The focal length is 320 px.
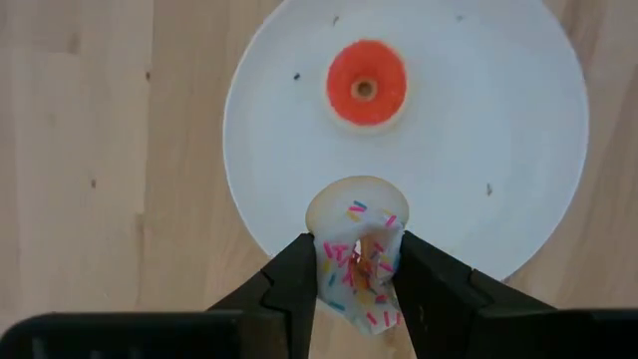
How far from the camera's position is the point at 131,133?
0.211 meters

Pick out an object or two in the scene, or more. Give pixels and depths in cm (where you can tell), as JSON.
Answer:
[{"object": "white plate", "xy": [498, 150], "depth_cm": 18.6}, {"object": "tiny sprinkled donut", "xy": [359, 250]}, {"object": "red-orange donut", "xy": [366, 84], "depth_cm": 17.2}]

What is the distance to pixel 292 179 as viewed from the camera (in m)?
0.197

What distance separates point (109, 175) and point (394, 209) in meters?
0.206

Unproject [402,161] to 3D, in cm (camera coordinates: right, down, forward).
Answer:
(4.8, -1.3, 19.4)

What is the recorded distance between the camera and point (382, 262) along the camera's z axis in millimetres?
96

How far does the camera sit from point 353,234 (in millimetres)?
93

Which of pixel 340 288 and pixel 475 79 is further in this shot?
pixel 475 79

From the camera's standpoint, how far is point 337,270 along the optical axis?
0.096 m

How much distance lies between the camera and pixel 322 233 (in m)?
0.096

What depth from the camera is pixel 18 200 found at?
0.747 ft

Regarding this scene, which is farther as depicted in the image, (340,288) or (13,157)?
(13,157)

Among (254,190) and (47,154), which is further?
(47,154)

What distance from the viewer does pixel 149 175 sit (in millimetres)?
216

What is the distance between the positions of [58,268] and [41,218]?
3.9cm

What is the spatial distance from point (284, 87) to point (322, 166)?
0.052 m

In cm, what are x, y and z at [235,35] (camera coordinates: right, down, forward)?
(-5.2, -8.9, 19.3)

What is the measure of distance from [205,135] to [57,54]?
0.351 ft
